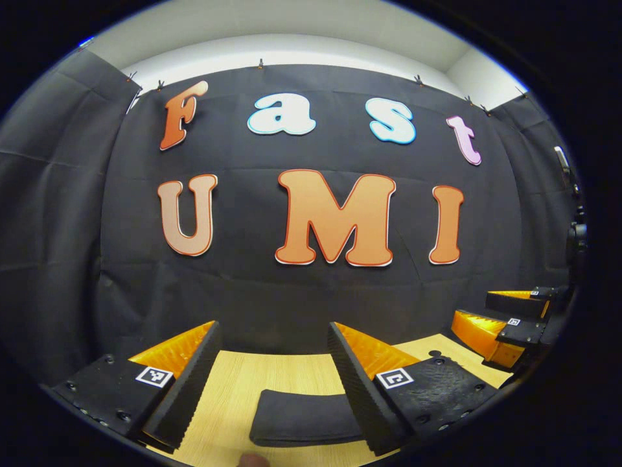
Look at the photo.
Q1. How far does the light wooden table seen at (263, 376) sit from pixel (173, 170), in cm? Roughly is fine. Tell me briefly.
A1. About 88 cm.

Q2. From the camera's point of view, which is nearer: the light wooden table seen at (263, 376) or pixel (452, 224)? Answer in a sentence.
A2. The nearer one is the light wooden table seen at (263, 376).

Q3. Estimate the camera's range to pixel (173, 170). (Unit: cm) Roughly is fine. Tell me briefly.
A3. Roughly 62 cm from the viewpoint.

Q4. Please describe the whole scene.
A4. A fisheye view shows a gripper with black and orange jaws over a light wooden surface, with a flat dark item lying between them. Behind it, colourful letters are fixed to a black cloth backdrop, and another similar gripper can be seen at the right.

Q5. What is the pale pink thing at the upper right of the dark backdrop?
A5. It is a cut-out letter, a lowercase "t".

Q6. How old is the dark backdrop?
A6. The photo doesn't show how old the backdrop is, so I can't tell.

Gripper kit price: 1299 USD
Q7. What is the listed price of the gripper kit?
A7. The gripper kit is listed at 1299 USD.

